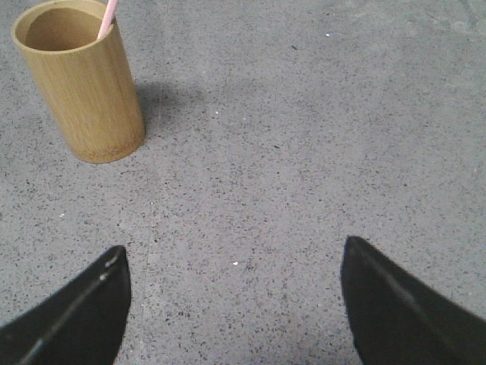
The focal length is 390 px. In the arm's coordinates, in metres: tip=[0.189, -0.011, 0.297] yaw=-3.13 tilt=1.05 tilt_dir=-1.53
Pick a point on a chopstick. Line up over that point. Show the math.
Chopstick: pixel (112, 7)
Where the gripper would land: below the picture
Error right in the picture ≈ -0.097 m
Error up in the picture ≈ 0.234 m
Picture right, in the arm's axes = (cos(yaw), sin(yaw)) = (cos(-3.13), sin(-3.13)) = (-1.000, -0.012)
Picture up, in the arm's axes = (-sin(yaw), cos(yaw)) = (0.012, -1.000)
Move = error right × picture right + error up × picture up = -0.097 × (-1.000, -0.012) + 0.234 × (0.012, -1.000) = (0.100, -0.233) m
New position = tip + move = (0.189, -0.011) + (0.100, -0.233) = (0.289, -0.244) m
Length of the move = √(0.100² + (-0.233)²) = 0.254 m
Lined up before moving (within 0.02 m)? 0.254 ≥ 0.02, so no
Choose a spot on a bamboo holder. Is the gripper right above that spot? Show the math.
Bamboo holder: pixel (83, 84)
Where the gripper would land: below the picture
Error right in the picture ≈ -0.126 m
Error up in the picture ≈ 0.197 m
Picture right, in the arm's axes = (cos(yaw), sin(yaw)) = (cos(-3.13), sin(-3.13)) = (-1.000, -0.012)
Picture up, in the arm's axes = (-sin(yaw), cos(yaw)) = (0.012, -1.000)
Move = error right × picture right + error up × picture up = -0.126 × (-1.000, -0.012) + 0.197 × (0.012, -1.000) = (0.128, -0.195) m
New position = tip + move = (0.189, -0.011) + (0.128, -0.195) = (0.317, -0.206) m
Length of the move = √(0.128² + (-0.195)²) = 0.233 m
Lined up (within 0.02 m)? 0.233 ≥ 0.02, so no
